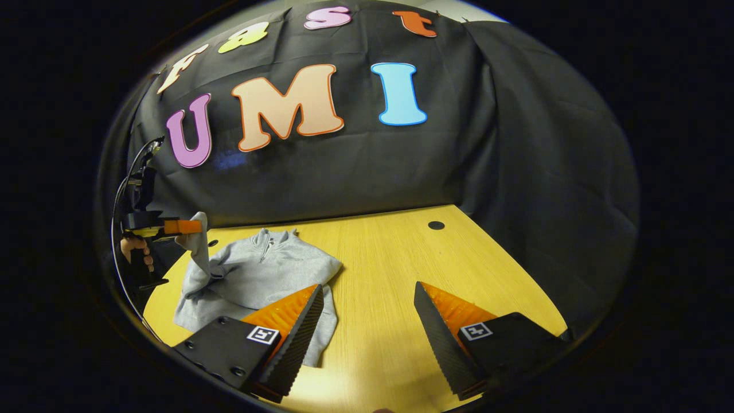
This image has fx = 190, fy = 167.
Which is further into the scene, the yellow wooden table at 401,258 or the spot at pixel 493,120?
The spot at pixel 493,120
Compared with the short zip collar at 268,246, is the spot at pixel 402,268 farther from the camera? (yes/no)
No
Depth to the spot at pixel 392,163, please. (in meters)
Approx. 0.612 m
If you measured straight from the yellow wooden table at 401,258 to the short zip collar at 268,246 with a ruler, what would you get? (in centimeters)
Approx. 41.3 cm
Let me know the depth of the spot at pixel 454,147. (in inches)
Approx. 23.5 in
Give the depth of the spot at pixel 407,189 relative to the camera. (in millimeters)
Approx. 655 mm
